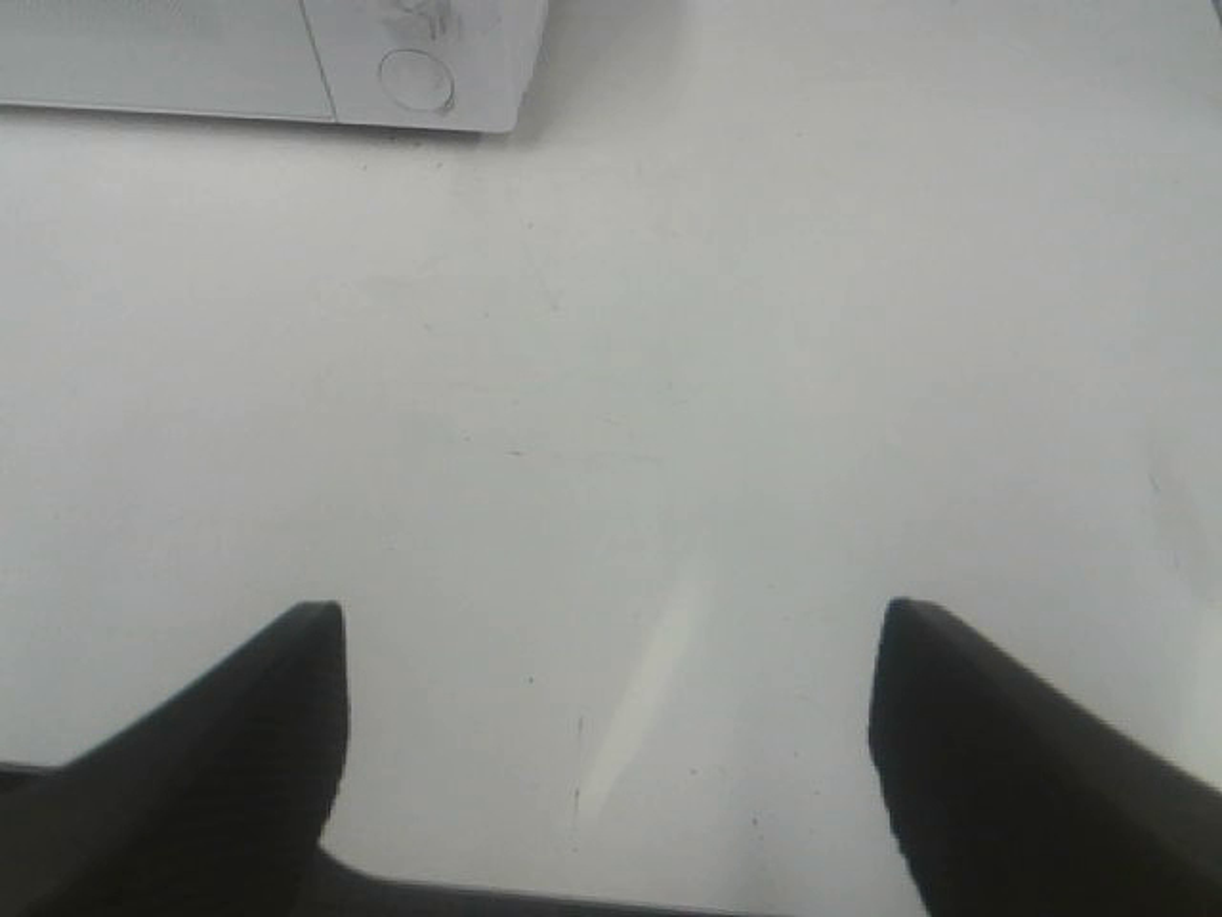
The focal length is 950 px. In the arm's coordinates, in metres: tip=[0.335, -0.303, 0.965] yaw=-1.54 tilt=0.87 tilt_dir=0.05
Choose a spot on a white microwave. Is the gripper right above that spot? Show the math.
White microwave: pixel (447, 65)
Going straight down, the gripper lands at: (613, 844)
Error right in the image ≈ -0.076 m
Error up in the image ≈ 0.336 m
Image right, in the arm's axes = (cos(yaw), sin(yaw)) = (cos(-1.54), sin(-1.54)) = (0.031, -1.000)
Image up, in the arm's axes = (-sin(yaw), cos(yaw)) = (1.000, 0.031)
Move = error right * image right + error up * image up = -0.076 * (0.031, -1.000) + 0.336 * (1.000, 0.031) = (0.334, 0.086) m
Target = tip + move = (0.335, -0.303) + (0.334, 0.086) = (0.669, -0.217) m
Distance to move = sqrt(0.334^2 + 0.086^2) = 0.345 m
Lined up (within 0.02 m)? 0.345 >= 0.02, so no
